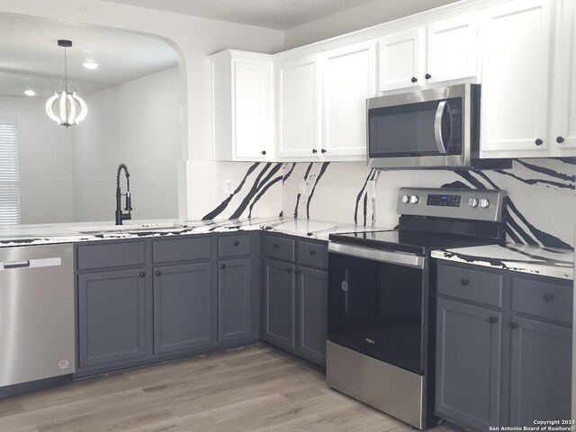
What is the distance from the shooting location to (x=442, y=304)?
2.76 meters

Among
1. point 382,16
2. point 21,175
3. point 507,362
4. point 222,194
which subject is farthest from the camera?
point 21,175

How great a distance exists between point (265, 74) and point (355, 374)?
7.47 feet

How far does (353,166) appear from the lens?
4.10 m

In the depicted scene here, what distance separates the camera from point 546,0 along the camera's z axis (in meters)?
2.56

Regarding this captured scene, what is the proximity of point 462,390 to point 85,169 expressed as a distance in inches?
309

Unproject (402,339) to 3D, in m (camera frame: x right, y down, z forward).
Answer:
(0.56, 0.60, 2.87)

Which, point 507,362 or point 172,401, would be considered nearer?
point 507,362

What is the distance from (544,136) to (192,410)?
7.12ft

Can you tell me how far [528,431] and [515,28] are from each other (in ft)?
5.77

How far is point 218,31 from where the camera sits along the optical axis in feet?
14.5

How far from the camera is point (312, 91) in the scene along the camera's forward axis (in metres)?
4.00

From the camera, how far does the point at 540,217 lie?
2.91 metres

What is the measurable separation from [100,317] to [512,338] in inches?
89.7

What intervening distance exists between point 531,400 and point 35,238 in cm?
261

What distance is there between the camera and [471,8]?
288 cm

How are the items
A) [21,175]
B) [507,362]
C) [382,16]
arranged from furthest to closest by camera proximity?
1. [21,175]
2. [382,16]
3. [507,362]

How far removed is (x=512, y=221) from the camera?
9.95 ft

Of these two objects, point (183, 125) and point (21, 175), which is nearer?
point (183, 125)

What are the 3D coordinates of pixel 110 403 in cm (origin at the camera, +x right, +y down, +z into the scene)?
(-95, 101, 318)

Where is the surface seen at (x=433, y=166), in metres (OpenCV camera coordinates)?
(0.75, -0.25, 3.08)

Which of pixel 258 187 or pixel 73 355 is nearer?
pixel 73 355

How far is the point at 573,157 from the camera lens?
2.56m
